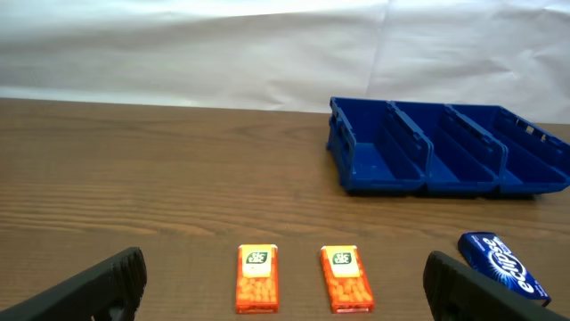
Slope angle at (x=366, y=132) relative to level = 88 deg
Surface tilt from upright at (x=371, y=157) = 88 deg
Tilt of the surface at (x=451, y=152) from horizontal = 88 deg
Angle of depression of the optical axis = 33 deg
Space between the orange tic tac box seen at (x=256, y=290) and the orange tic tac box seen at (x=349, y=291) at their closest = 44 mm
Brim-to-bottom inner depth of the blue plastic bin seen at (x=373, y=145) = 79 mm
